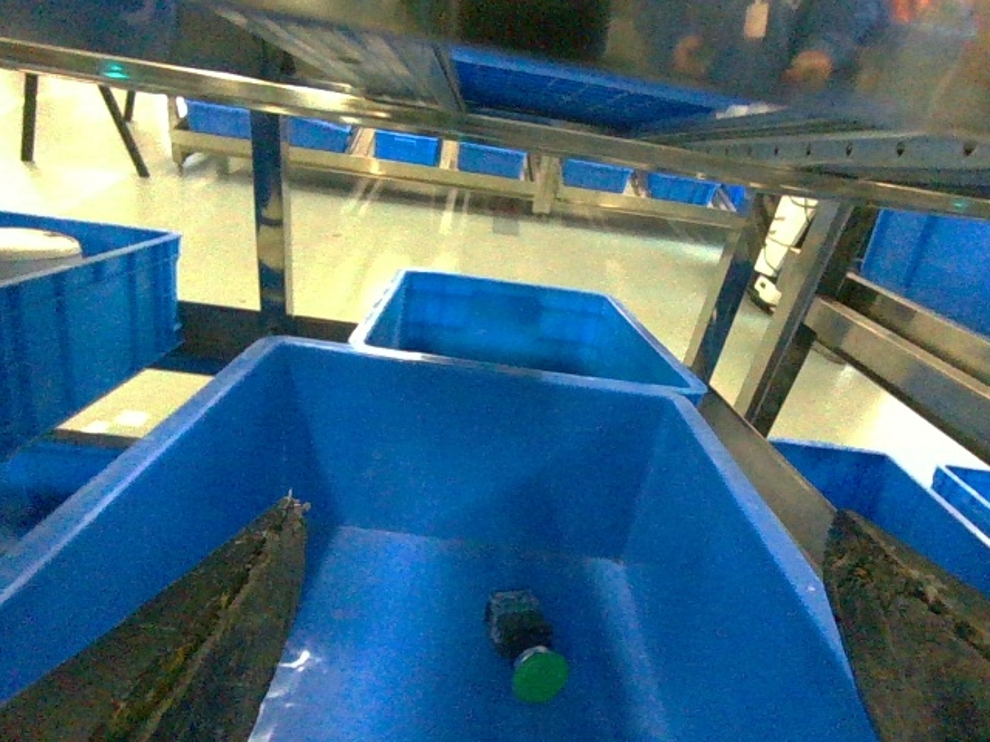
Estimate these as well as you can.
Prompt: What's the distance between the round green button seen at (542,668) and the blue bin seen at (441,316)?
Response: about 61.6 cm

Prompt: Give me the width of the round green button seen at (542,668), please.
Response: about 3.7 cm

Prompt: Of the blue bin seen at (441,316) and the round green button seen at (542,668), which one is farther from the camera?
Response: the blue bin

